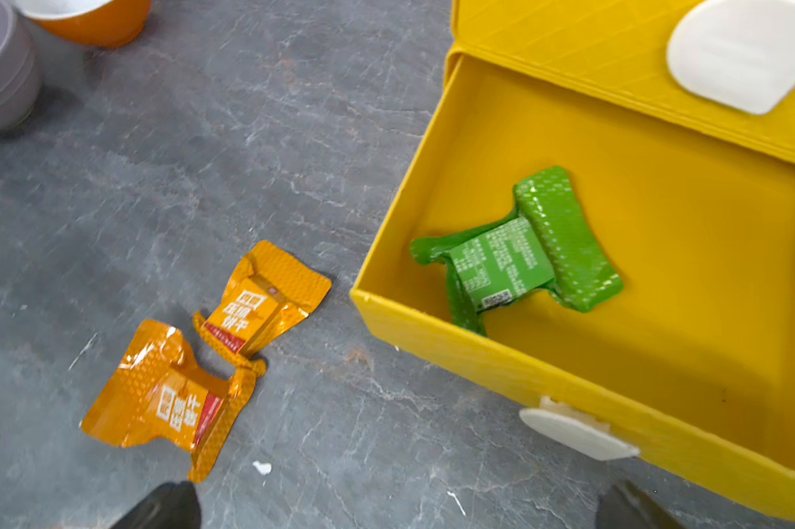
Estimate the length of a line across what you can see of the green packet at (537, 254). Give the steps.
Physical size: about 7.9 cm
Edge pixels: (449, 304), (588, 227)
Size in pixels = sqrt((588 - 449)^2 + (304 - 227)^2) = 159 px
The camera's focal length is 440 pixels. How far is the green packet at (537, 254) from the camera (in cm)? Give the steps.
Distance = focal length * physical size / size in pixels = 440 * 7.9 / 159 = 21.9 cm
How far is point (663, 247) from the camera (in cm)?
22.0
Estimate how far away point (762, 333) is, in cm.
20.4
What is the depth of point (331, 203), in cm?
33.2
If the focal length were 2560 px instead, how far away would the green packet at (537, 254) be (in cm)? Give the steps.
Distance = focal length * physical size / size in pixels = 2560 * 7.9 / 159 = 127.2 cm
